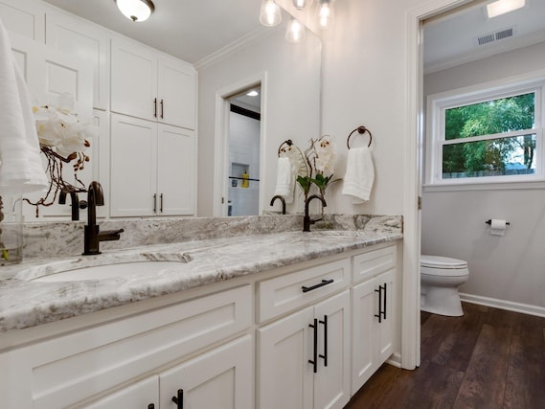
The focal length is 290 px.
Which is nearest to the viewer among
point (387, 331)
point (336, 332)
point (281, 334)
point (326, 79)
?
point (281, 334)

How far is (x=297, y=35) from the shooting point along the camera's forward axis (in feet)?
6.35

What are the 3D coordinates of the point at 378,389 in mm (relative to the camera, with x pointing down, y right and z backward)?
(931, 537, -1463)

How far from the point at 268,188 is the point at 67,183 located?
1030mm

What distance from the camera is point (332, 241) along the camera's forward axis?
1312mm

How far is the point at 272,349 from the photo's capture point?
884mm

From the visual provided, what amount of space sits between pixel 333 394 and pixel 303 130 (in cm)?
151

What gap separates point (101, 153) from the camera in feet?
3.44

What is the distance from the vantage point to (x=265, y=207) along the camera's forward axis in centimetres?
176

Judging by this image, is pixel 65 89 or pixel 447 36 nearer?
pixel 65 89

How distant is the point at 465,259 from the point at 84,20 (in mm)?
3288

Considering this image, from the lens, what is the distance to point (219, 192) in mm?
1423

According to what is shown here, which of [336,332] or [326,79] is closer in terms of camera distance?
[336,332]

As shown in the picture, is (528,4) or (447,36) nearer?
(528,4)

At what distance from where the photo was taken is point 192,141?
4.20ft

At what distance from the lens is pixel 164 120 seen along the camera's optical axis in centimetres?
119

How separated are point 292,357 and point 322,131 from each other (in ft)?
5.10

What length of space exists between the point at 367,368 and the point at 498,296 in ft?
6.57

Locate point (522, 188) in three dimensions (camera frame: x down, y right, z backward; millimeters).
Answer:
(-141, 2156, -2486)

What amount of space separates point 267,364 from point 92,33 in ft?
4.05

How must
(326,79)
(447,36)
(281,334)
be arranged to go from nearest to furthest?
(281,334)
(326,79)
(447,36)

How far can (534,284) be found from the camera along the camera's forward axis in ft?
8.00

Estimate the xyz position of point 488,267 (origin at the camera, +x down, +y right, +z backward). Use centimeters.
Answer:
(58, 199, -267)
